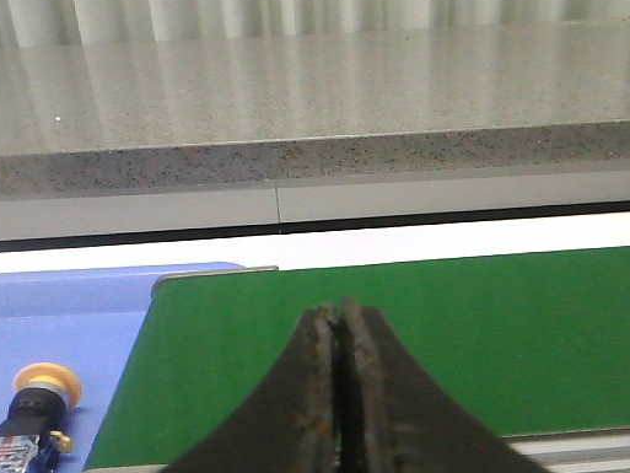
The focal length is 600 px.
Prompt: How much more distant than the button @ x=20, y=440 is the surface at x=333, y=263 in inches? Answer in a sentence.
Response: Measured from the camera, the surface at x=333, y=263 sits behind the button @ x=20, y=440 by 7.7 inches.

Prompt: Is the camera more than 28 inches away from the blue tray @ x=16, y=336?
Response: No

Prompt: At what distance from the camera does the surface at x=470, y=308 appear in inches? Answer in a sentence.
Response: In this image, the depth of the surface at x=470, y=308 is roughly 13.1 inches.

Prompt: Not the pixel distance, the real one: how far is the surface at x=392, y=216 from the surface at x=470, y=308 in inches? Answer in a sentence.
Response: The distance separating the surface at x=392, y=216 and the surface at x=470, y=308 is roughly 10.3 inches.

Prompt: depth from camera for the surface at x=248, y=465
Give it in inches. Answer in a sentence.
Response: The camera sees the surface at x=248, y=465 at a depth of 2.6 inches.

